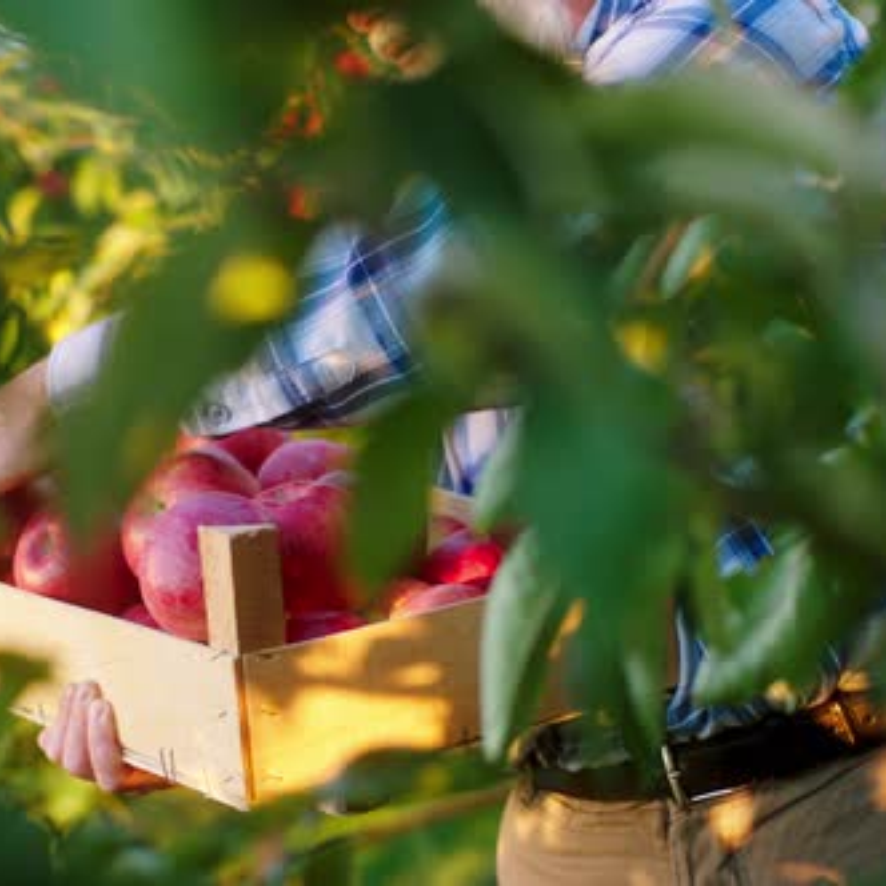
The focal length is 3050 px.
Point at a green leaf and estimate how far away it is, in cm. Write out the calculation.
Position in the image: (516, 644)
Opposite edges: (497, 759), (532, 532)
Apparent size = √((532 − 497)² + (759 − 532)²) = 230 px
Actual size ≈ 9.5 cm
Distance from the camera = focal length × actual size ÷ apparent size = 3050 × 9.5 ÷ 230 = 126.0 cm
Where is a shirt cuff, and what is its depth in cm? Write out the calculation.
Position in the image: (78, 361)
Opposite edges: (52, 401), (116, 316)
Apparent size = √((116 − 52)² + (401 − 316)²) = 106 px
Actual size ≈ 5.9 cm
Distance from the camera = focal length × actual size ÷ apparent size = 3050 × 5.9 ÷ 106 = 169.8 cm
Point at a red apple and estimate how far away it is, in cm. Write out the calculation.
Position in the image: (185, 559)
Opposite edges: (158, 623), (212, 492)
Apparent size = √((212 − 158)² + (623 − 492)²) = 142 px
Actual size ≈ 9.3 cm
Distance from the camera = focal length × actual size ÷ apparent size = 3050 × 9.3 ÷ 142 = 199.8 cm
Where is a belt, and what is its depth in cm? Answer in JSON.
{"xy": [737, 756], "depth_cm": 210.6}
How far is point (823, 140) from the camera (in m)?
0.934
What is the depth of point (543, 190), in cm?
93.9
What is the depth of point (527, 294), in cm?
91.8
